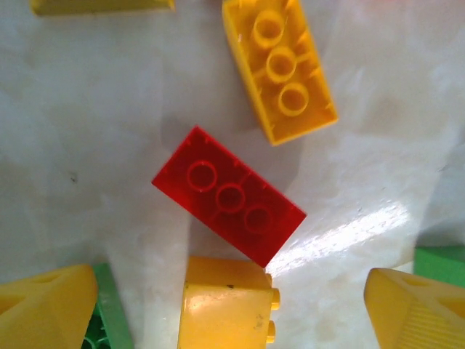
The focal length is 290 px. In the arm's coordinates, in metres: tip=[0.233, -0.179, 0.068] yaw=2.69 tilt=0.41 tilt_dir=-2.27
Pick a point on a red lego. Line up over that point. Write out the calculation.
Red lego: pixel (229, 197)
Going straight down, the gripper lands at: (218, 236)
Error right in the picture ≈ 0.003 m
Error up in the picture ≈ 0.023 m
Picture right, in the arm's axes = (cos(yaw), sin(yaw)) = (cos(2.69), sin(2.69)) = (-0.900, 0.436)
Picture up, in the arm's axes = (-sin(yaw), cos(yaw)) = (-0.436, -0.900)
Move = error right · picture right + error up · picture up = 0.003 · (-0.900, 0.436) + 0.023 · (-0.436, -0.900) = (-0.013, -0.019) m
Target = tip + move = (0.233, -0.179) + (-0.013, -0.019) = (0.220, -0.198) m
Distance to move = √((-0.013)² + (-0.019)²) = 0.023 m
Lined up before moving (within 0.02 m)? 0.023 ≥ 0.02, so no
